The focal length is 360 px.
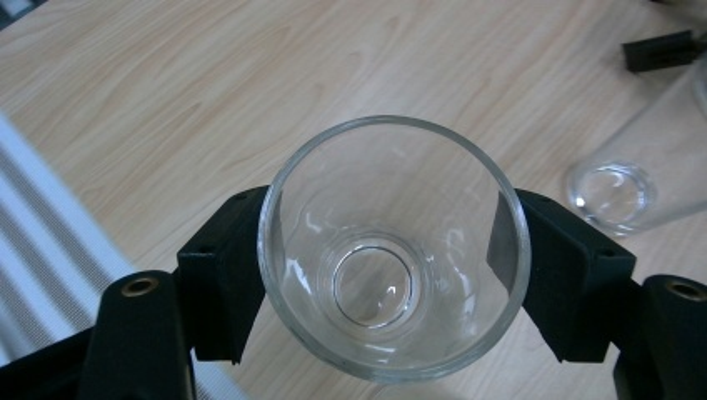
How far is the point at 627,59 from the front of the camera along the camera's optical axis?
0.270 metres

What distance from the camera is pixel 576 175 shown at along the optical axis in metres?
0.240

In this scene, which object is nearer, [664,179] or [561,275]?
[561,275]

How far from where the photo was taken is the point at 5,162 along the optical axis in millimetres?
267

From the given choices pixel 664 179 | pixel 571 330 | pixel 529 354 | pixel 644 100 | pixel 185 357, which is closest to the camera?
pixel 185 357

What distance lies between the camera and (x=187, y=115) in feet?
0.911

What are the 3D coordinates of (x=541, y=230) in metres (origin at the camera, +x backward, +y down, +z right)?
(-0.084, 0.007, 0.044)

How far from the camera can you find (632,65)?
27.1 cm

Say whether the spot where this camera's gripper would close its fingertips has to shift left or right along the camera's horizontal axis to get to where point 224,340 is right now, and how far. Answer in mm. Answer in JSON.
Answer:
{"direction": "left", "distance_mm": 37}

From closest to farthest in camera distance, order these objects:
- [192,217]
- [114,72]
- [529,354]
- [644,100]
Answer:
[529,354] → [192,217] → [644,100] → [114,72]

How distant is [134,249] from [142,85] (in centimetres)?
13.6

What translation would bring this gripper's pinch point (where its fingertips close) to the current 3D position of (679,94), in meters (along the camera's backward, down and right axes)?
(-0.045, -0.054, 0.134)

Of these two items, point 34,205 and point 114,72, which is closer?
point 34,205

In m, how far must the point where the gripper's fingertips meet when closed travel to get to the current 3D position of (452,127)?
0.177

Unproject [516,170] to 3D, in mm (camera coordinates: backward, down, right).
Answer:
(-253, -21, 114)

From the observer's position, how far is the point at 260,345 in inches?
8.57

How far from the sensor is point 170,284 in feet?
0.228

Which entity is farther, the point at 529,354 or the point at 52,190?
the point at 52,190

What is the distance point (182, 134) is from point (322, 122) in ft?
0.348

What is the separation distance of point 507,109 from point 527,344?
165 mm

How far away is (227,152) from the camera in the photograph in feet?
0.869

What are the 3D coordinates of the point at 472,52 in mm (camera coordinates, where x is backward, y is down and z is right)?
(-291, -119, 96)

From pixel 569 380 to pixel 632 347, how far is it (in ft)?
0.575

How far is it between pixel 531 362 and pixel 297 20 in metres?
0.307

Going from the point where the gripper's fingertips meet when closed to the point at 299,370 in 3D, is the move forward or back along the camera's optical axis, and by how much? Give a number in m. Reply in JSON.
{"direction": "forward", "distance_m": 0.099}

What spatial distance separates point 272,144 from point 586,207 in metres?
0.218

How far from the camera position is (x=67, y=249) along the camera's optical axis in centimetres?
24.2
